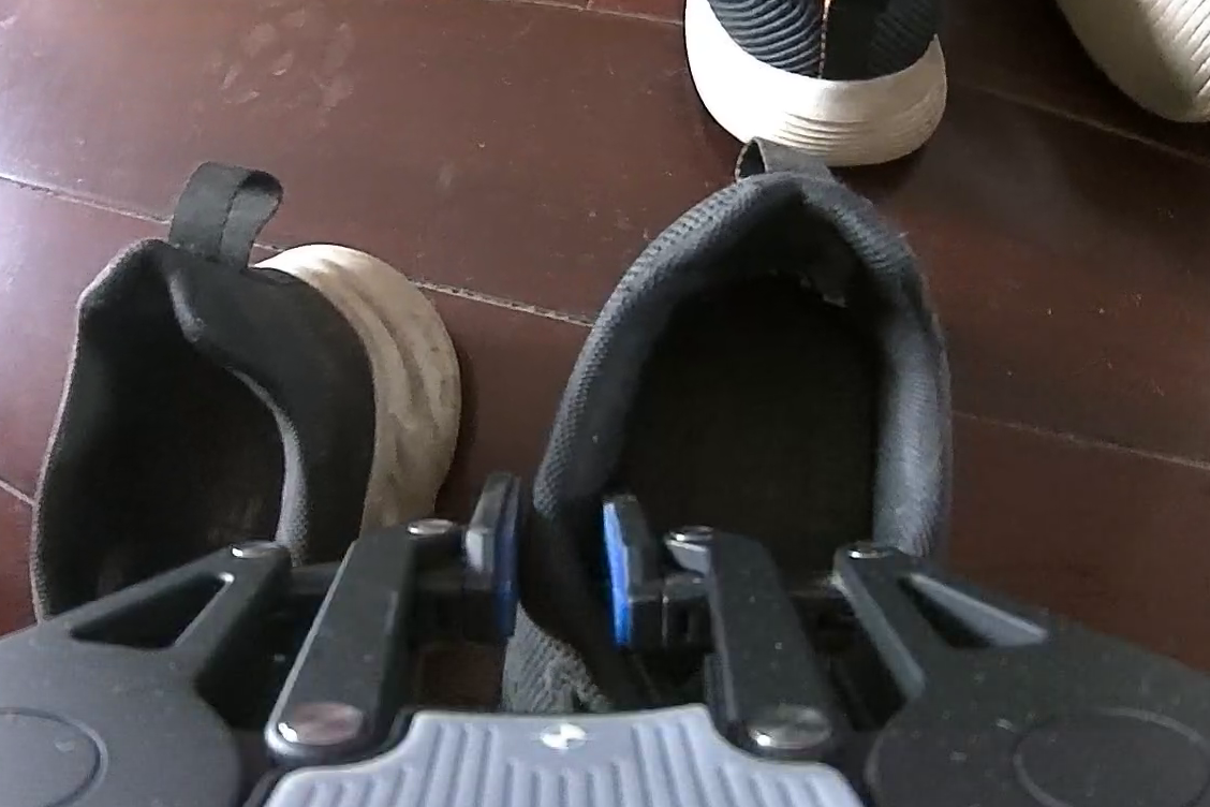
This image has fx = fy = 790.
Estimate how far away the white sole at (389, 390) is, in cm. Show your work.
True span ≈ 7.9 cm
Edge pixels: (332, 245), (433, 501)
Span in the image = √((433 − 332)² + (501 − 245)²) = 275 px
Depth = focal length × true span / span in the image = 790 × 7.9 / 275 = 22.7 cm
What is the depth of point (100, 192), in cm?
27.8
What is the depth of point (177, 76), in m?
0.29
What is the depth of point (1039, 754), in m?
0.05
